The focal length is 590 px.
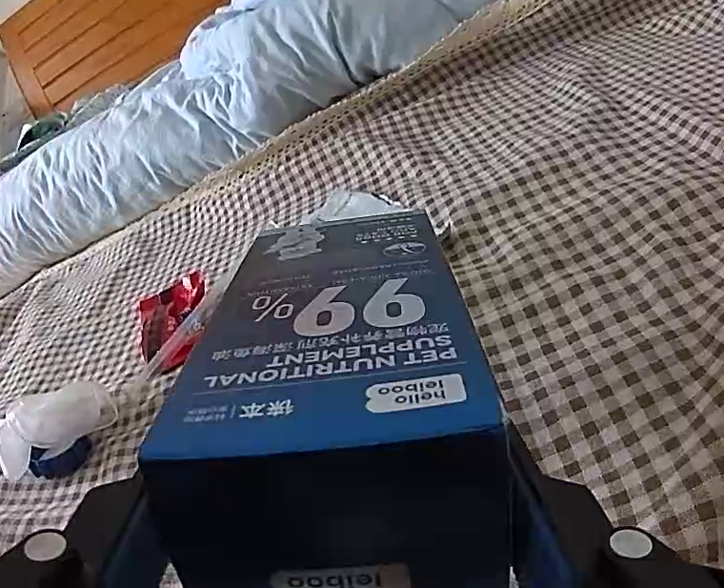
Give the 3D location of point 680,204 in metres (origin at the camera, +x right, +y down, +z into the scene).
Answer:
(0.177, -0.049, 0.289)

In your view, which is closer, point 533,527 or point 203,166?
point 533,527

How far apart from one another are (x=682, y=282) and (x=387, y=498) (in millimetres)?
227

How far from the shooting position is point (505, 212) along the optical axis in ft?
1.224

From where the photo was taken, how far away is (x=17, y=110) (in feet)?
5.759

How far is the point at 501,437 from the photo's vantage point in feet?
0.270

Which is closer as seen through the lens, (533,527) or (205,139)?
(533,527)

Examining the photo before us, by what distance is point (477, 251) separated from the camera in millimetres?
357

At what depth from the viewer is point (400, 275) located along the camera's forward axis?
140 mm

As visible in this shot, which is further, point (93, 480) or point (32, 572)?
point (93, 480)

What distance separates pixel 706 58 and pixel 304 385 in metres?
0.487

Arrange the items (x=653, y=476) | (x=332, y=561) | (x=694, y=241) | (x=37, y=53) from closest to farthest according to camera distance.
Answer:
(x=332, y=561) → (x=653, y=476) → (x=694, y=241) → (x=37, y=53)

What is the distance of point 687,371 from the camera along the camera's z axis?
21.3cm

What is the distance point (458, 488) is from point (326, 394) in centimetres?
2.7

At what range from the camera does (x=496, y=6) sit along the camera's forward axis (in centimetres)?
55.8

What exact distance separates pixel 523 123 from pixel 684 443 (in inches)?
13.63

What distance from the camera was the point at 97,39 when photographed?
5.468 ft

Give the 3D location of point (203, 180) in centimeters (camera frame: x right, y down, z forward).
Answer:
(-19.8, -14.2, 70.8)

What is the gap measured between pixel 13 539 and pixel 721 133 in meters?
0.521

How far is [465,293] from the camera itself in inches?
12.63

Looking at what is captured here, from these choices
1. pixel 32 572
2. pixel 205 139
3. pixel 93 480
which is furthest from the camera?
pixel 205 139

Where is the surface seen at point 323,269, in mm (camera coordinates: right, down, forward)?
(-10, -6, 150)

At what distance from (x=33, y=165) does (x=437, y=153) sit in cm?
64.9
